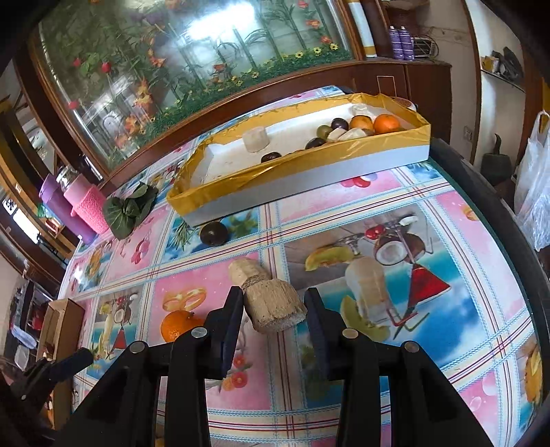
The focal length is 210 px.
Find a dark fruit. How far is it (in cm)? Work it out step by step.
Position in the image: (215, 233)
Edges: (210, 222), (217, 245)
Span in the image = √((217 - 210)² + (245 - 222)²) = 24 px
Physical span ≈ 2.3 cm
Depth = focal length · physical span / span in the image = 210 · 2.3 / 24 = 20.1 cm
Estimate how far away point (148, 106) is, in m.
0.907
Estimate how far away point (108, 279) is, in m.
0.253
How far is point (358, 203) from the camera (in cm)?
17.5
